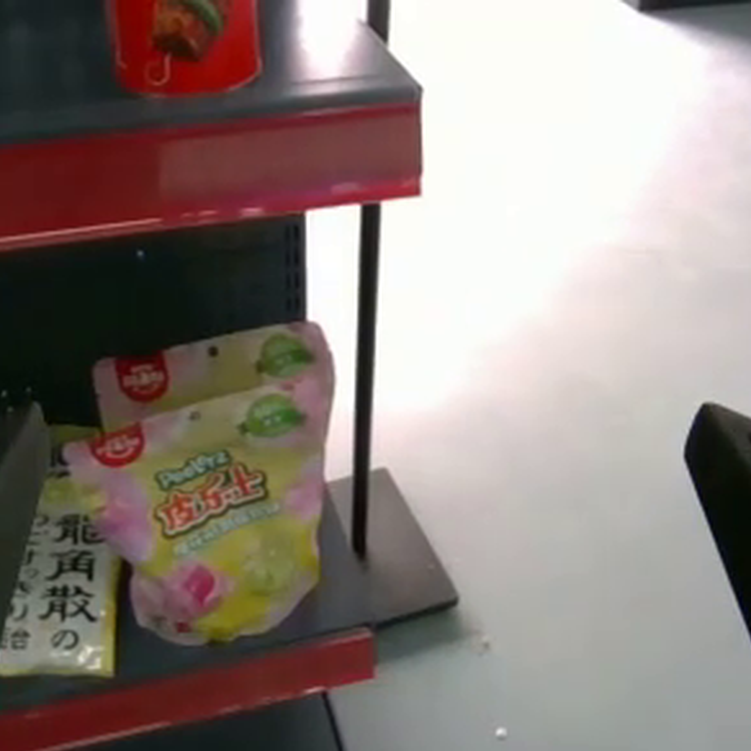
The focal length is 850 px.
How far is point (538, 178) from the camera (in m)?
2.08
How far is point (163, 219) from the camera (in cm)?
35.4
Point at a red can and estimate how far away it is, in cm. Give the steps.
Location: (183, 39)
Edges: (114, 47), (258, 47)
Apparent size = 258 − 114 = 144 px
Physical size ≈ 6.0 cm
Depth = focal length × physical size / apparent size = 850 × 6.0 / 144 = 35.4 cm
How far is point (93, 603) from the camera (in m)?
0.67
